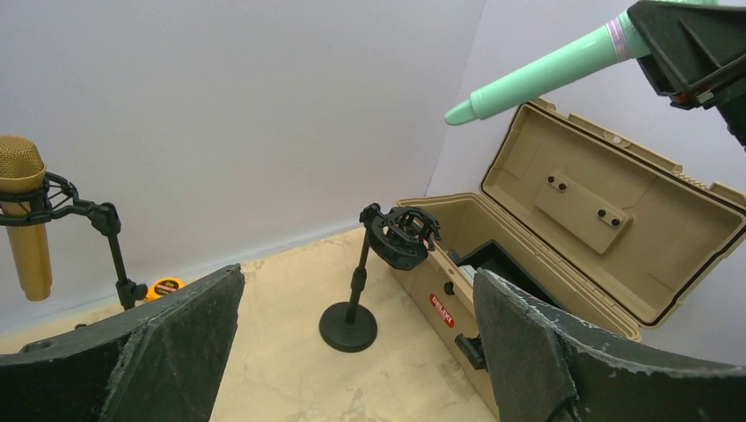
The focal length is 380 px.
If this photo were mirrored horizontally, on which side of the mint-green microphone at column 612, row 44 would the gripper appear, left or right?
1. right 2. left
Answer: 1. right
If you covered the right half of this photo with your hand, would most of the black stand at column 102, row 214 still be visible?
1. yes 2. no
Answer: 1. yes
